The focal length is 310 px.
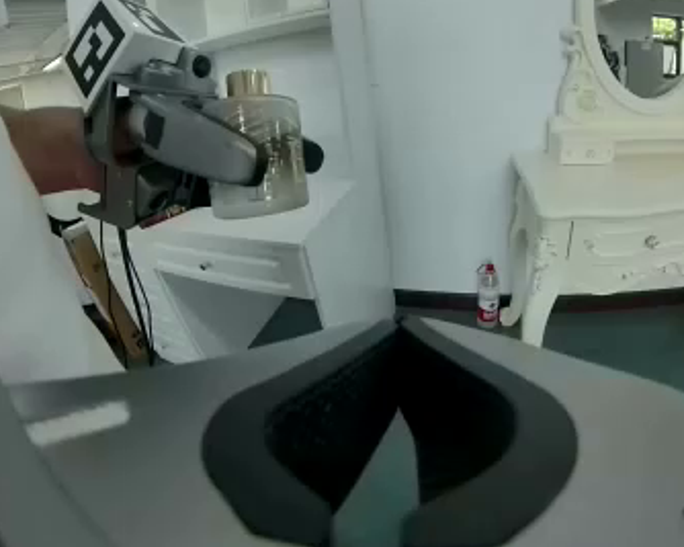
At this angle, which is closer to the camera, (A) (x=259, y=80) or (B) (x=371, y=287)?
(A) (x=259, y=80)

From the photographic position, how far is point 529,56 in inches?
27.66

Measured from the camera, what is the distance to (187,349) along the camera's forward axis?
1.325m

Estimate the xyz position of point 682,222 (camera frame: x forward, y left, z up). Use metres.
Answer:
(0.482, -0.824, 0.057)

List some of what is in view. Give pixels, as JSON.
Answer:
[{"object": "oval mirror", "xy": [644, 15]}]

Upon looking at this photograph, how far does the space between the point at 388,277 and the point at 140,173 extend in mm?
1271

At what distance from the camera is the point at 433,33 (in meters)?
0.785

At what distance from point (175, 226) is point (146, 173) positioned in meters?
0.790

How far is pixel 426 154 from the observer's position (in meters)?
1.062

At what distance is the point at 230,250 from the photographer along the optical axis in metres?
0.807

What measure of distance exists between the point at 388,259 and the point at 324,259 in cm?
64.1

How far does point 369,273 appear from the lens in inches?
45.15

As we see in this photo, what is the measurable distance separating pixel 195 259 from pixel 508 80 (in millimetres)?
1144

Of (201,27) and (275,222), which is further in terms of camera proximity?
(201,27)

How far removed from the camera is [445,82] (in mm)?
872

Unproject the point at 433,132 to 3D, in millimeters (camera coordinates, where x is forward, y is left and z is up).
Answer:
(1000, -326, 506)

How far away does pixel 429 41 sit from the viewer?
2.651 feet

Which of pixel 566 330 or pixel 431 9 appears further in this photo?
pixel 566 330
